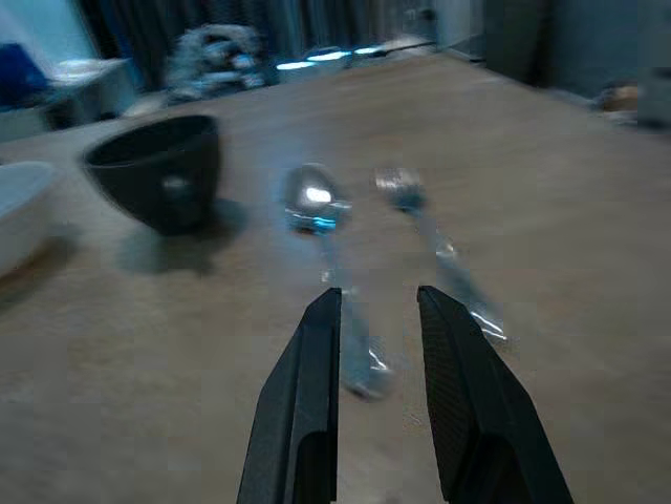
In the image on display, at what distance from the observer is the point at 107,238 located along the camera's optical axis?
1.022ft

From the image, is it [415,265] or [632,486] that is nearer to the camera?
[632,486]

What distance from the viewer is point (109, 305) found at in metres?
0.24

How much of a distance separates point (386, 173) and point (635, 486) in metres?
0.24

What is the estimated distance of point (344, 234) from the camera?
0.846 feet

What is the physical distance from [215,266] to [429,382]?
0.618ft

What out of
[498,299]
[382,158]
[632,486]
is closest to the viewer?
[632,486]

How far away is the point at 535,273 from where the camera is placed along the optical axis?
0.644 feet

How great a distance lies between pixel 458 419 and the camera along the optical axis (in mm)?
73

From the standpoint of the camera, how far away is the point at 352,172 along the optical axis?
1.084 ft

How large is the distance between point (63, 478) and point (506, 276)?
0.20m

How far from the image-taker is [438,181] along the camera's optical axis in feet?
0.96

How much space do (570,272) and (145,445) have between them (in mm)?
192

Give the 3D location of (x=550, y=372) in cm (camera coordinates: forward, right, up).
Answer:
(15.1, 7.7, -4.4)

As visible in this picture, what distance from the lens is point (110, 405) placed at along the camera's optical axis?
17.7 centimetres

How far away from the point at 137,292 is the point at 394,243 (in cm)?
15.0

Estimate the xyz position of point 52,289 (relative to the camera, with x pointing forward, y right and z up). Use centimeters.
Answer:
(26.6, -17.5, -2.6)

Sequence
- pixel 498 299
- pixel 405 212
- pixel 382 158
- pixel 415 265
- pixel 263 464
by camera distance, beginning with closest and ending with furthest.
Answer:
1. pixel 263 464
2. pixel 498 299
3. pixel 415 265
4. pixel 405 212
5. pixel 382 158

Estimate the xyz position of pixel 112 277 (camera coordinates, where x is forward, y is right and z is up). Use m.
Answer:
(0.266, -0.138, -0.019)

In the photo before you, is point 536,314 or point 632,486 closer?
point 632,486

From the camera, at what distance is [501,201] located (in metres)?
0.26

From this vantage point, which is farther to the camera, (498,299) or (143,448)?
(498,299)

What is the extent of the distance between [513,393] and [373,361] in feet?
0.33
